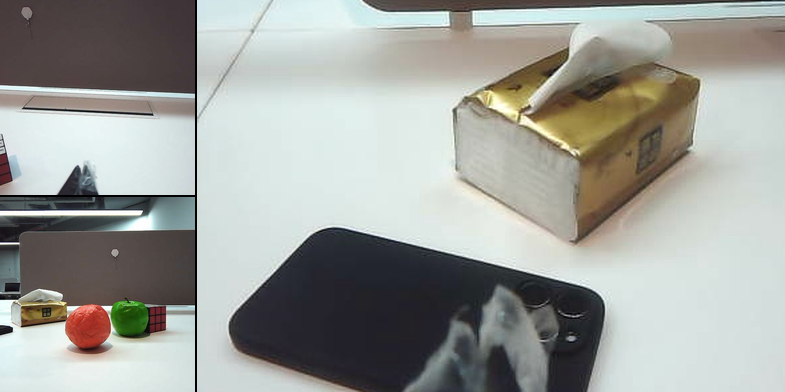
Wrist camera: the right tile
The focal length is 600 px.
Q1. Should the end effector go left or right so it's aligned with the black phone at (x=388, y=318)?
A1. Left.

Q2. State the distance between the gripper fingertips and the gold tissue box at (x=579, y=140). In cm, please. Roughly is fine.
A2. 23 centimetres.

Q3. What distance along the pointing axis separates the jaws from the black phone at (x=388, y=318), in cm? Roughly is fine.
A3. 13 centimetres.

